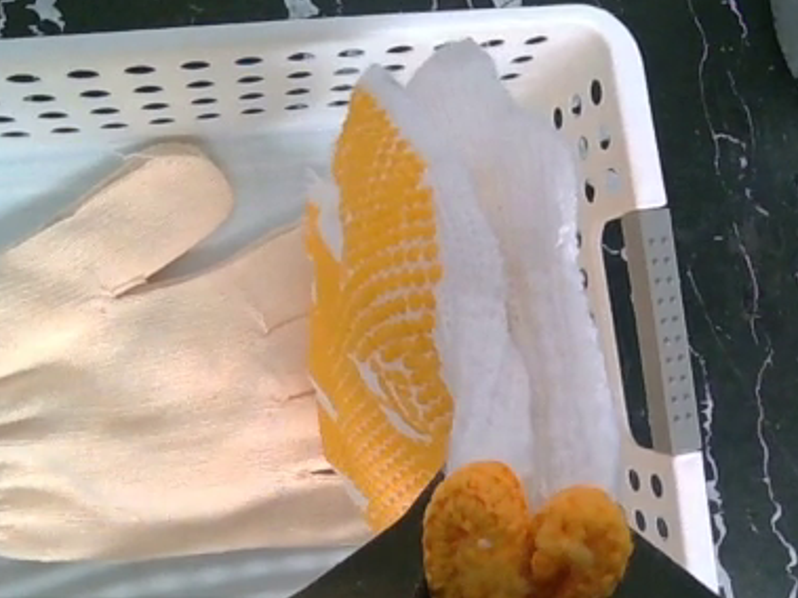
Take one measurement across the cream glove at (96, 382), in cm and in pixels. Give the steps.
Physical size ~ 12.2 cm
Edges: (79, 205), (114, 557)
Apparent size = sqrt((114 - 79)**2 + (557 - 205)**2) = 354 px
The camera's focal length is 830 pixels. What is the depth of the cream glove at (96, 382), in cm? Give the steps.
Depth = focal length * physical size / apparent size = 830 * 12.2 / 354 = 28.6 cm
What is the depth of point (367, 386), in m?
0.180
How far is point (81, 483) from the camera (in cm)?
27.1
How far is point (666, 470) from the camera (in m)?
0.272
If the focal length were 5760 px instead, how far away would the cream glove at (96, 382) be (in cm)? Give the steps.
Depth = focal length * physical size / apparent size = 5760 * 12.2 / 354 = 198.5 cm
